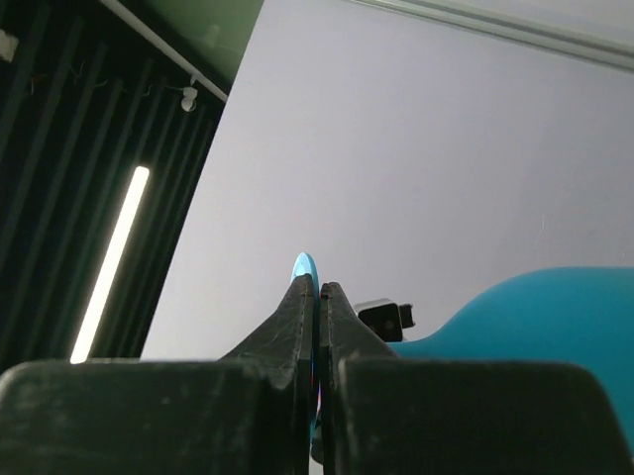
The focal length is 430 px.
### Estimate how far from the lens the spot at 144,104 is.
212.0 cm

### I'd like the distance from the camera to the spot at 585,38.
68.1 cm

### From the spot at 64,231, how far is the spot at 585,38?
200.3 cm

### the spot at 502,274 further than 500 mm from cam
yes

